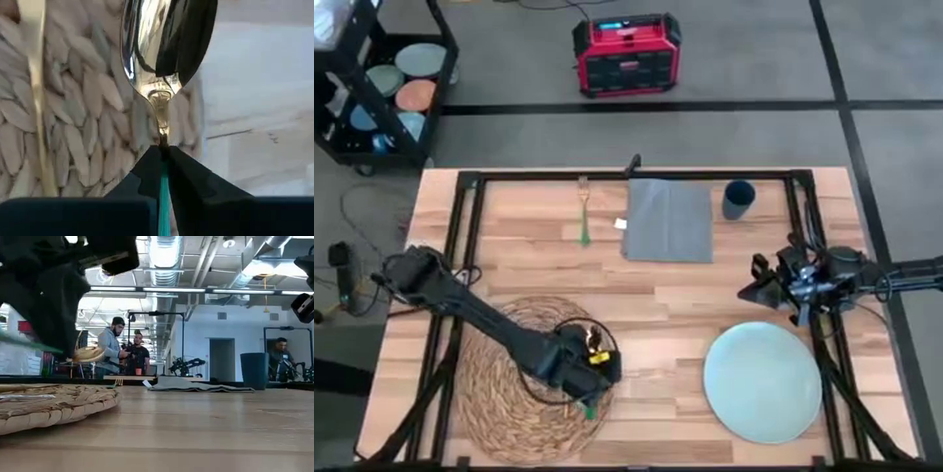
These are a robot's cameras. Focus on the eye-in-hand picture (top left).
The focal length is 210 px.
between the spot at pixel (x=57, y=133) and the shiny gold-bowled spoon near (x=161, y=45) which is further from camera The spot at pixel (x=57, y=133)
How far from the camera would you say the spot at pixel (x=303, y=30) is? 0.19 m
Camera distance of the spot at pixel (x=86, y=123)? 0.13 m
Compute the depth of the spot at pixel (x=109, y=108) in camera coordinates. 0.13 m
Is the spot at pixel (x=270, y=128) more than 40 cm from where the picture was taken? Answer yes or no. No
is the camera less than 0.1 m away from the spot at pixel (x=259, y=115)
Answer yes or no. No
